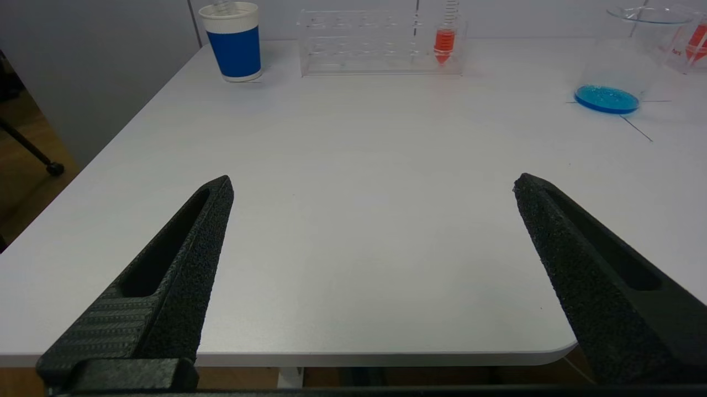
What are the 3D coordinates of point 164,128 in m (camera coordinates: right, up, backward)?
(-0.222, 0.081, -0.424)

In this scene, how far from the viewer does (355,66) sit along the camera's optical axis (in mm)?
541

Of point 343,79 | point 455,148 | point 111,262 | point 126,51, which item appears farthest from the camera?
point 126,51

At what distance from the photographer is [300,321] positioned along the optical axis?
233mm

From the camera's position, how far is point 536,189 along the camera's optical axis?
0.11m

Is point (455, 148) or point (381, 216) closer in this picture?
point (381, 216)

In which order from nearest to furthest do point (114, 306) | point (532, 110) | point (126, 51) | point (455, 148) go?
point (114, 306) < point (455, 148) < point (532, 110) < point (126, 51)

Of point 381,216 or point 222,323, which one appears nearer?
point 222,323

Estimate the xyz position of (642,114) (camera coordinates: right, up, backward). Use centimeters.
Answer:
(35.1, 9.8, -42.4)

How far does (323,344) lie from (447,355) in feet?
0.25

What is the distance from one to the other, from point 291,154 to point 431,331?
230mm

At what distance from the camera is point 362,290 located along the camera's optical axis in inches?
9.84

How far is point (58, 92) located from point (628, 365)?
3.540 ft

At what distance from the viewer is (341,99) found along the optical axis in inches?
18.69

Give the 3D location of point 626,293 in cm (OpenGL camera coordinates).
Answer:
(5.7, -2.0, -7.3)

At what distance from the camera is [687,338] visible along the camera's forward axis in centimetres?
6.3

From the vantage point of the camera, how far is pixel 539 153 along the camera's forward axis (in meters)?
0.37

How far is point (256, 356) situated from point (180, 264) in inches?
6.38

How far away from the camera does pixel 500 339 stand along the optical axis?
22.0 cm

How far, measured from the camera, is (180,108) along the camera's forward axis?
0.47 meters

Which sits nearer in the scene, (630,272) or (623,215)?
(630,272)

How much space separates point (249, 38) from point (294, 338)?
413 millimetres

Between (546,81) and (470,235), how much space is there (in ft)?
1.15
